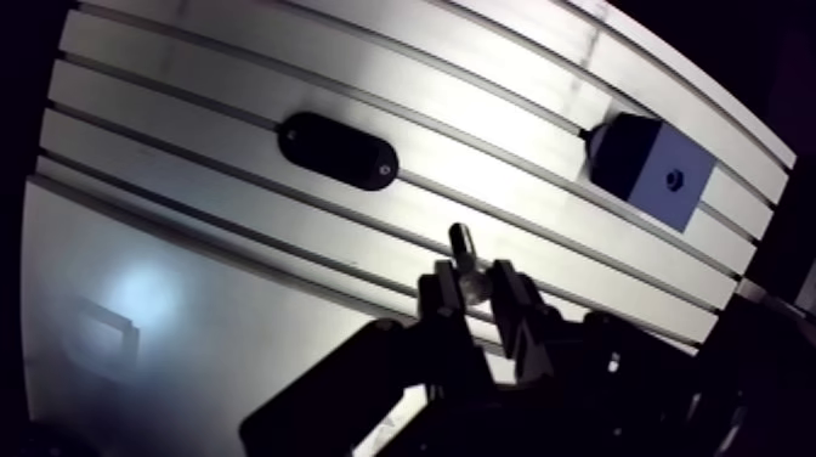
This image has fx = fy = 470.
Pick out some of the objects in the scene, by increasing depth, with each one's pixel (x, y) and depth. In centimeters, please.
black and grey box: [649, 164], 33.2 cm
black oval plate: [322, 145], 36.6 cm

